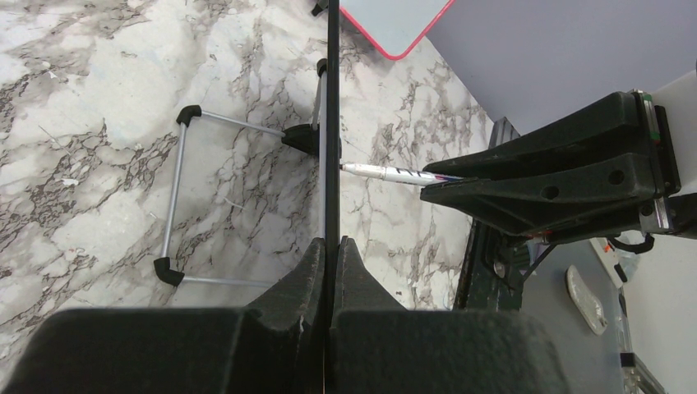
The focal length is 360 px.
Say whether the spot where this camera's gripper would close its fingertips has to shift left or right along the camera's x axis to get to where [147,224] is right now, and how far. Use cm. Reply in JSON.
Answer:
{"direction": "left", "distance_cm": 14.9}

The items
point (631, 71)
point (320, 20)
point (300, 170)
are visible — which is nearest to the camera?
point (300, 170)

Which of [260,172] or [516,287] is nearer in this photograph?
[260,172]

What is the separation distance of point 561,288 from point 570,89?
40.4 centimetres

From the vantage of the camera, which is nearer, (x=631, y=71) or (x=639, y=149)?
(x=639, y=149)

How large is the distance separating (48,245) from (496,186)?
289mm

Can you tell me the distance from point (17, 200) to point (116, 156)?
0.066m

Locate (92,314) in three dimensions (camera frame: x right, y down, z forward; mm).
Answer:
(-25, 11, 33)

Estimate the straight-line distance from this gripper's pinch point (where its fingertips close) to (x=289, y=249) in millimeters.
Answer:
202

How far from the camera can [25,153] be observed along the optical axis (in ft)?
0.774

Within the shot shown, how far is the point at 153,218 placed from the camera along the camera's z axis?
27.4 centimetres

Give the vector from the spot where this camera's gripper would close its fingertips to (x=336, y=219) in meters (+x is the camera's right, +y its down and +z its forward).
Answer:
(0.001, -0.012, -0.011)

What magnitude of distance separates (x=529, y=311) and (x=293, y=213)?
463 millimetres

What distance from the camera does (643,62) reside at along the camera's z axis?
644mm

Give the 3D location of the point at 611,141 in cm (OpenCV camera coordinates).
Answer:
(14.5, -3.3, 19.6)

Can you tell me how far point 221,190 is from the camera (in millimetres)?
316

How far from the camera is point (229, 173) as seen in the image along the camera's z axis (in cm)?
32.7

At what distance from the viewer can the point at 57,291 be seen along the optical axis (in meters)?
0.224

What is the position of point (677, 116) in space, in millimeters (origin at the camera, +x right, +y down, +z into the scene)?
(168, -44, 181)

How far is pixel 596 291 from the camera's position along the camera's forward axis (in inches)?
32.15

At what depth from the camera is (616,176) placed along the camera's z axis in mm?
181

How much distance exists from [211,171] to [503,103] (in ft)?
2.245

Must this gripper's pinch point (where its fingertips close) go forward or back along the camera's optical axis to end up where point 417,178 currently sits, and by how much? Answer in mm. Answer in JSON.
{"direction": "forward", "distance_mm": 91}

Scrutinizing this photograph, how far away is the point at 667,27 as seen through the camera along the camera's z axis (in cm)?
59.9

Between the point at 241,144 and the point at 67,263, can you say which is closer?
the point at 67,263

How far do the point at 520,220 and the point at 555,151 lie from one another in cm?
5.4

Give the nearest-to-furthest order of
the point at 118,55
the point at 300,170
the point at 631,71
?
the point at 118,55
the point at 300,170
the point at 631,71
